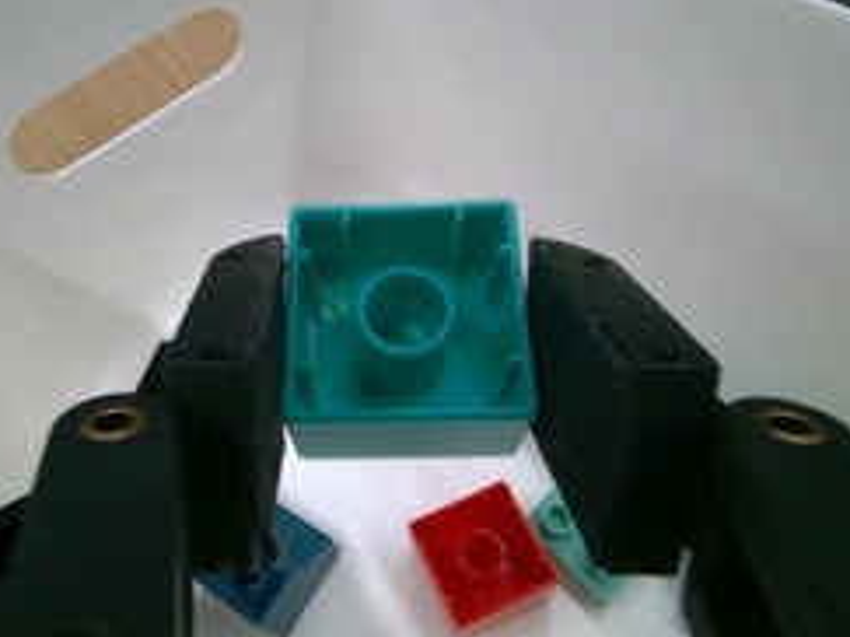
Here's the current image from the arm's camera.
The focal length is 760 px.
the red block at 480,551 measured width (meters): 0.03
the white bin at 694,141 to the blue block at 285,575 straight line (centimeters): 16
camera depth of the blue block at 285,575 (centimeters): 22
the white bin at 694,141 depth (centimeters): 19
